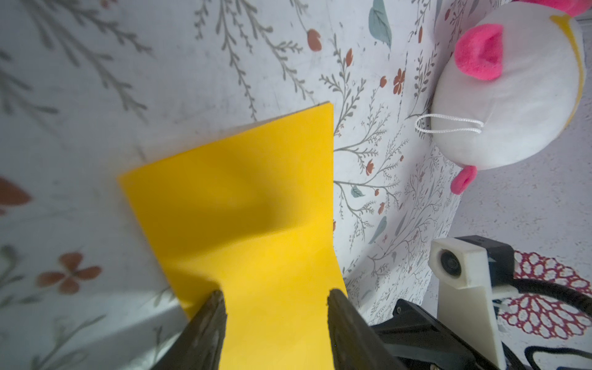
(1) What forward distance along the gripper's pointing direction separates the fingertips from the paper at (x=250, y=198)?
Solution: 1.7 cm more.
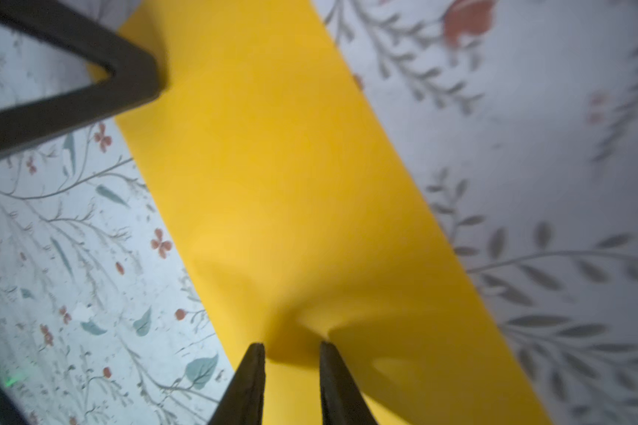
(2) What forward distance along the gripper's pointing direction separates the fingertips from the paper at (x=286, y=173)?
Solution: 2.5 cm more.
